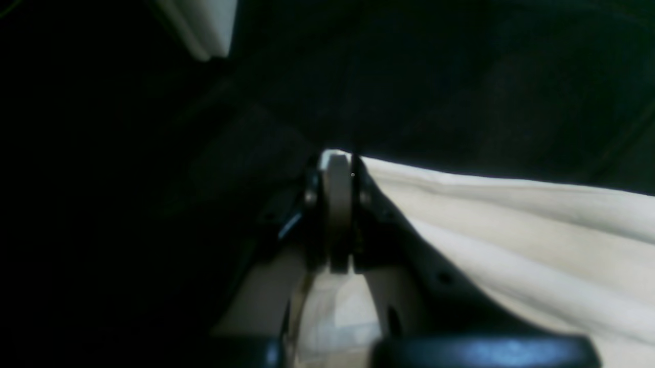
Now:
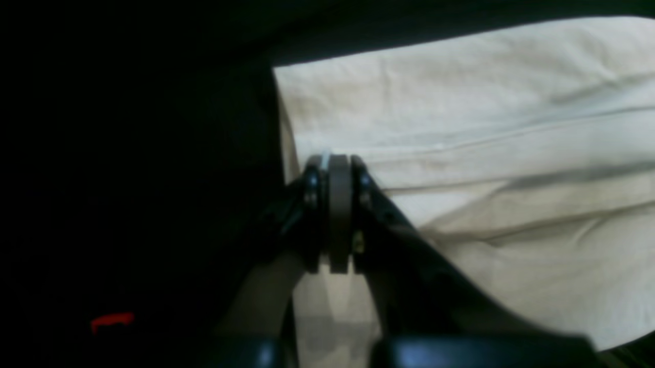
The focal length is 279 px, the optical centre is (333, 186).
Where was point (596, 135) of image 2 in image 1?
out of view
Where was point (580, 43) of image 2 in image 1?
out of view
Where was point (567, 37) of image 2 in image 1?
out of view
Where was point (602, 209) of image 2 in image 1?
out of view
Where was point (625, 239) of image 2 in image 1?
out of view
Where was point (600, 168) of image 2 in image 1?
out of view
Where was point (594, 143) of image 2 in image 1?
out of view
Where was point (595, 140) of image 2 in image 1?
out of view
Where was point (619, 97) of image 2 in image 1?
out of view
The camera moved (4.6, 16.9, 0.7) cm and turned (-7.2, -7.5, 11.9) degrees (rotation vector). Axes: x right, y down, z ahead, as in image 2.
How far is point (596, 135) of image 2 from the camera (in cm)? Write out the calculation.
In image 1: out of view, so can't triangulate
Depth ≈ 16.5 cm
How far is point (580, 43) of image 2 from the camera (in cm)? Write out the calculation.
In image 1: out of view, so can't triangulate
Depth ≈ 16.2 cm
